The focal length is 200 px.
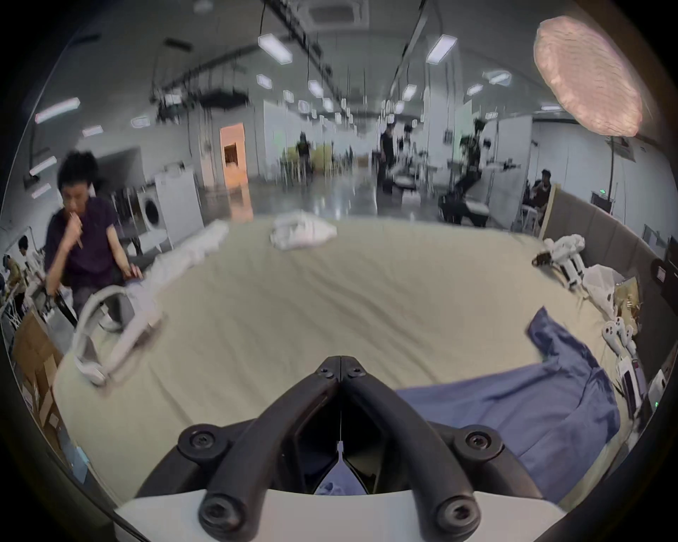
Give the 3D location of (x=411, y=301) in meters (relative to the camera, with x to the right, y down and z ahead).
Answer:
(0.160, 0.066, 0.421)

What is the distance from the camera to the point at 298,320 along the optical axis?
0.378m

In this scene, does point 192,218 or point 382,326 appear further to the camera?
point 192,218

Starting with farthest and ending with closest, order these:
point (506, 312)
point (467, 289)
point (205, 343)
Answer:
point (467, 289), point (506, 312), point (205, 343)

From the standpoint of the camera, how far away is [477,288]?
1.491 ft

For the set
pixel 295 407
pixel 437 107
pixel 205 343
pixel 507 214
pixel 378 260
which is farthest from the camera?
pixel 437 107

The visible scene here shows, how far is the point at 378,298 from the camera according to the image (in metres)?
0.433

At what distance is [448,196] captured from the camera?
234.5 centimetres

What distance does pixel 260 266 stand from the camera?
0.554 meters

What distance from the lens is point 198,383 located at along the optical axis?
0.244 m

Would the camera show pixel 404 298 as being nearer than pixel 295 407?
No

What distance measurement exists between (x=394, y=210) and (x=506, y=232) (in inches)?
81.38

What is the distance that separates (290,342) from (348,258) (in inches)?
12.75

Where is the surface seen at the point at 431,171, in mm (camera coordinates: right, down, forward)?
(1871, -2036, 3480)

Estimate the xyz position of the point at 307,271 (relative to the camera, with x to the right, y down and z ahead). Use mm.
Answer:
(-85, 0, 526)

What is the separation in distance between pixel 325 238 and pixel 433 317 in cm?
44.7

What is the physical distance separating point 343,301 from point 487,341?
1.044ft

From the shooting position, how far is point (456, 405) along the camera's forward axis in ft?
0.721

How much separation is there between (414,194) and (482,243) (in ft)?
9.121

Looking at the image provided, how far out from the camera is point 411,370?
28.2cm

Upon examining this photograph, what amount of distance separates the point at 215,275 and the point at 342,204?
9.480ft

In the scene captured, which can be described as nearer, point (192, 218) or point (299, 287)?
point (299, 287)

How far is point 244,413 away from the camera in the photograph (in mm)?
218
